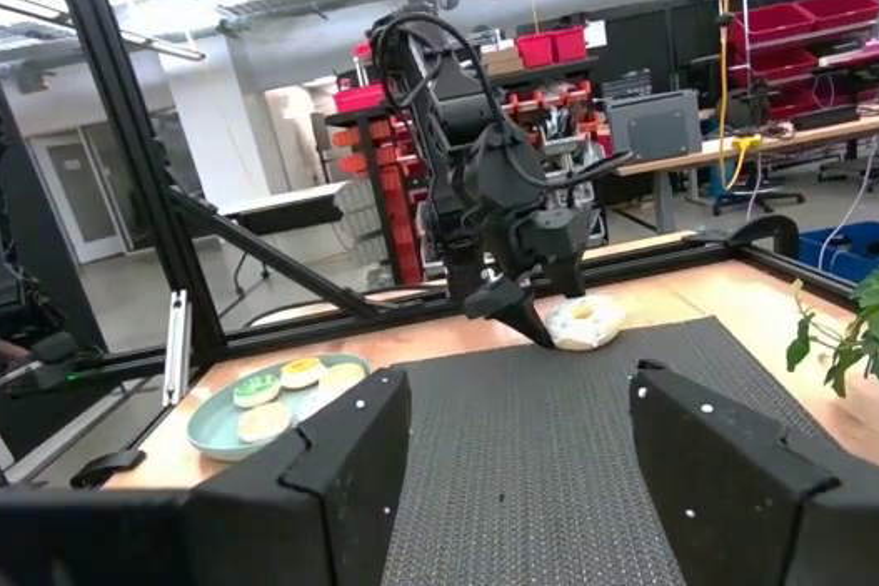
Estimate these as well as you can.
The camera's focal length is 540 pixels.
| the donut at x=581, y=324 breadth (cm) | 9 |
